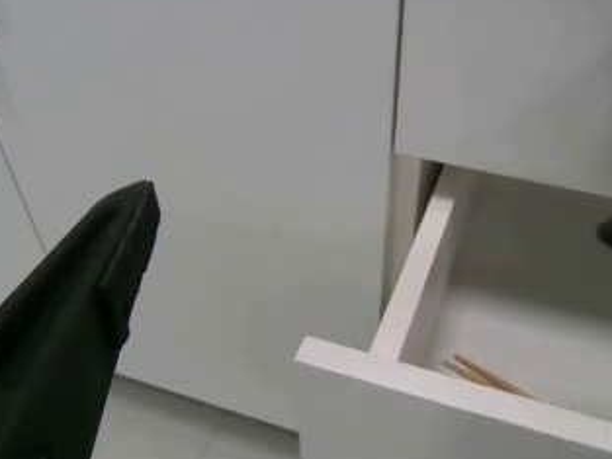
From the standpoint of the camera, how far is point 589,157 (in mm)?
417

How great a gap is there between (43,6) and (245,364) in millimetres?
392

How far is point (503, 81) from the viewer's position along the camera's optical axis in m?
0.41

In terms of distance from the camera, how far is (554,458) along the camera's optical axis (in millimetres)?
314

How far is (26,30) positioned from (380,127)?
293mm

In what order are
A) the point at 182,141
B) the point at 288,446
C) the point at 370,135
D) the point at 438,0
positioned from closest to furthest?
the point at 438,0 → the point at 370,135 → the point at 182,141 → the point at 288,446

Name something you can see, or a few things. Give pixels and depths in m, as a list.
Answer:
- open drawer [521, 417]: 0.309 m

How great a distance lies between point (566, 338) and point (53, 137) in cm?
48.8

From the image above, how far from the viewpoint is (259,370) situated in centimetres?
69.5

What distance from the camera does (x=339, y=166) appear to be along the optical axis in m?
0.50

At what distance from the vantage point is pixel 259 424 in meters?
0.81

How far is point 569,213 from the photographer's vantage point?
0.65 metres

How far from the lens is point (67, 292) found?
0.330 ft

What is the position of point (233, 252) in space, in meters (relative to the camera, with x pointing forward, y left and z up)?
(0.598, 0.066, -0.022)

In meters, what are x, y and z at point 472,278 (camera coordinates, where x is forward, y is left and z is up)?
(0.599, -0.157, -0.047)

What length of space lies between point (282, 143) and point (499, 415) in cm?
27.3

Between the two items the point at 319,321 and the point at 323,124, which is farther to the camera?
the point at 319,321

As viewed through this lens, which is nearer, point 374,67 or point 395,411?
point 395,411
